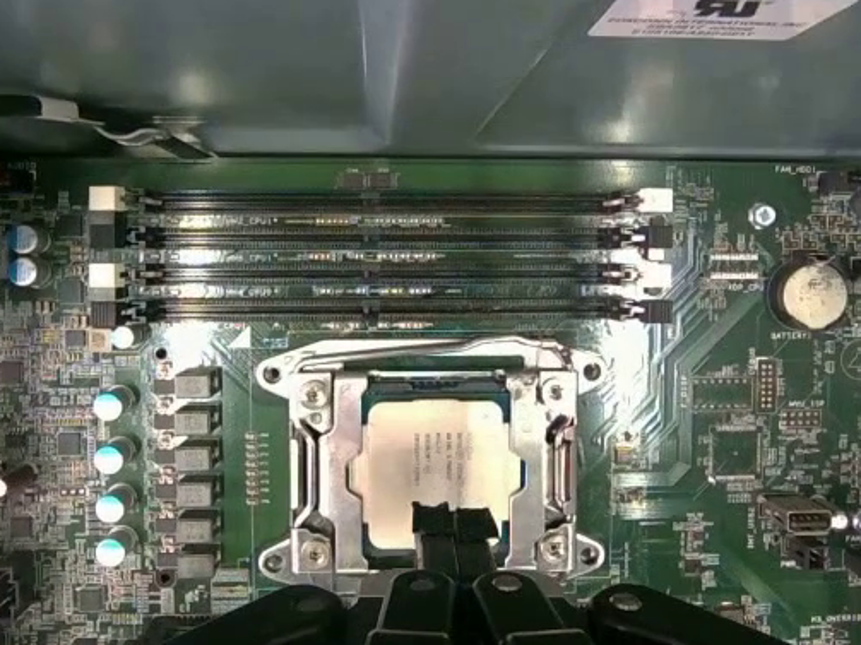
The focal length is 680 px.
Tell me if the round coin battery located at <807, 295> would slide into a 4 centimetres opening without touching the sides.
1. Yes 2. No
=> 1.
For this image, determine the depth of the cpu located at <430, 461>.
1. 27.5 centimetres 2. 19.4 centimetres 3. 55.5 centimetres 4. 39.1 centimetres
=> 2.
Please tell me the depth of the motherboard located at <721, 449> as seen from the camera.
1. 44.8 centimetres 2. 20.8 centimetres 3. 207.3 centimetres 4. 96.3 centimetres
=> 2.
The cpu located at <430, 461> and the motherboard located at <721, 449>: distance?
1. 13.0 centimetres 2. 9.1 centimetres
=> 2.
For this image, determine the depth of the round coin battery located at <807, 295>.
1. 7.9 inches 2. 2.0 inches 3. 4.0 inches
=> 1.
